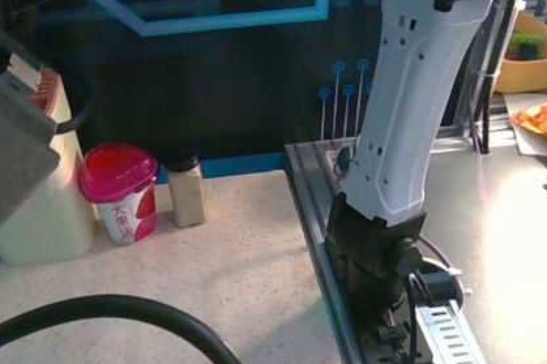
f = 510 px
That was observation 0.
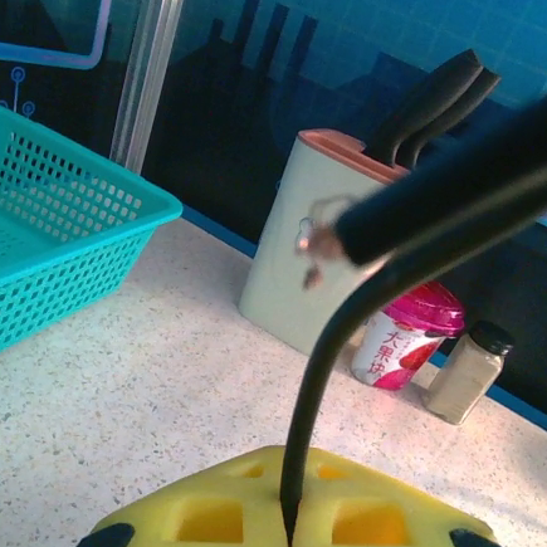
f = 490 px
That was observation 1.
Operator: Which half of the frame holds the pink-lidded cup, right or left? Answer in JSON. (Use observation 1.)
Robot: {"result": "right"}
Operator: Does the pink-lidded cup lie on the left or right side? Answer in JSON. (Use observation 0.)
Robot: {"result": "left"}
